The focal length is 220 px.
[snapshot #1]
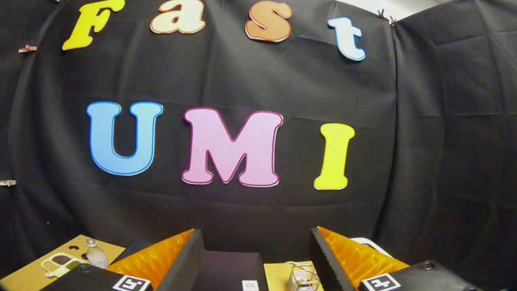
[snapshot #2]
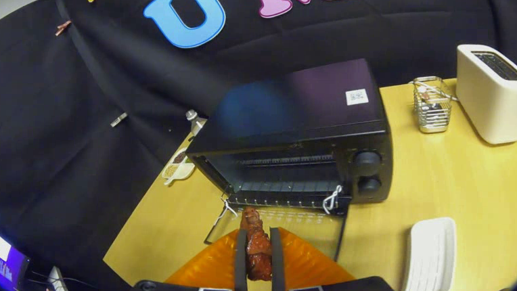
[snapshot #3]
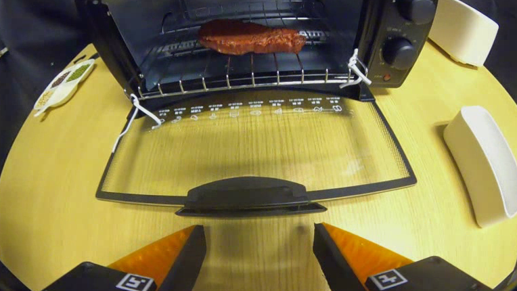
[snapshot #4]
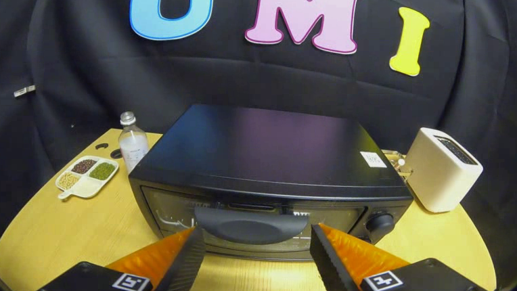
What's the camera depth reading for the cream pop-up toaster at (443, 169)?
I'd say 13.5 in.
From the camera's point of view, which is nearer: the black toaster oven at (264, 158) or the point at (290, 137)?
That's the black toaster oven at (264, 158).
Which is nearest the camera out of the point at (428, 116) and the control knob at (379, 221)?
The control knob at (379, 221) is the nearer one.
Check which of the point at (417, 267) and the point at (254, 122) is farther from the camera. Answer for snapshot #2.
It's the point at (254, 122).
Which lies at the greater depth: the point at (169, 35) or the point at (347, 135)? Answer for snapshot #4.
The point at (169, 35).
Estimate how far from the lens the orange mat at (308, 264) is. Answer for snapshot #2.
About 3.5 in from the camera.
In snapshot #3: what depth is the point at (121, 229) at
Roughly 6.5 in from the viewpoint.
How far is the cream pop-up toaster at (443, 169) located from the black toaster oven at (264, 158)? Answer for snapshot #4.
That's roughly 15.7 in.
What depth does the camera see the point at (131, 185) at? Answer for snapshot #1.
The point at (131, 185) sits about 29.0 in away.
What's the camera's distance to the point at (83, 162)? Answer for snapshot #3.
Roughly 8.3 in from the viewpoint.
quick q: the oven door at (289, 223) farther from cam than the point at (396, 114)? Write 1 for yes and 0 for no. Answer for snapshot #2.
0
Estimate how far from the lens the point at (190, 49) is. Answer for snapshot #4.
Around 25.1 in.
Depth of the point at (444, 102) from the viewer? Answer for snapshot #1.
I'd say 27.2 in.
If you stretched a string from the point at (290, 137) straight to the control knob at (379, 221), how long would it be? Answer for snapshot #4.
roughly 6.6 in
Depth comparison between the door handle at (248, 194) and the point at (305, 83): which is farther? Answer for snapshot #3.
I'd go with the point at (305, 83).
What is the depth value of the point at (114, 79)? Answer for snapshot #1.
It's about 28.3 in away.
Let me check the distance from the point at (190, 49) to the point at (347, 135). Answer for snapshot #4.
They're about 23.1 in apart.
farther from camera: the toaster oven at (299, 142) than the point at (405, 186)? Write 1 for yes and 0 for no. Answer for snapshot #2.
0
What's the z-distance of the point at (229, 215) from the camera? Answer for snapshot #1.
The camera is 30.7 in from the point at (229, 215).
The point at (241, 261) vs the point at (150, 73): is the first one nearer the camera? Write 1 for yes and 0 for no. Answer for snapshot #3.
1
